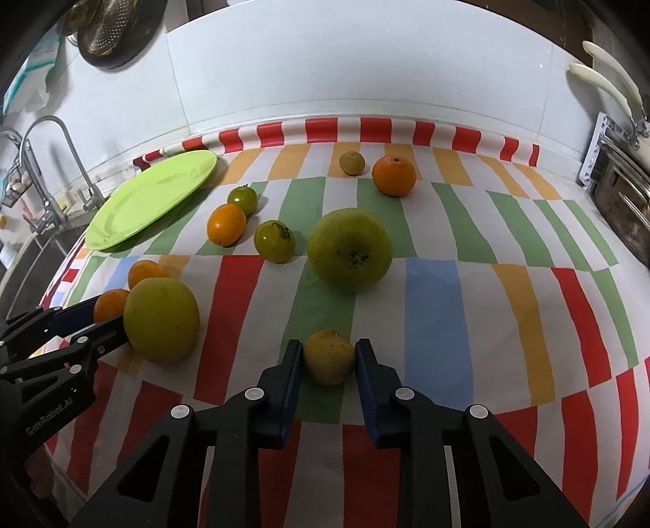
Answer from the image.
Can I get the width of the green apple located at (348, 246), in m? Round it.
It measures about 0.05 metres.
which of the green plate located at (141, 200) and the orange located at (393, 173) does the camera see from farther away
It's the green plate.
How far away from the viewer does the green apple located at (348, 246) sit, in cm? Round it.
Its depth is about 13 centimetres.
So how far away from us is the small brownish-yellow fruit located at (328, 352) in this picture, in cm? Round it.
11 centimetres, roughly.
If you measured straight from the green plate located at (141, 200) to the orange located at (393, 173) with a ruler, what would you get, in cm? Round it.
Looks like 33 centimetres.
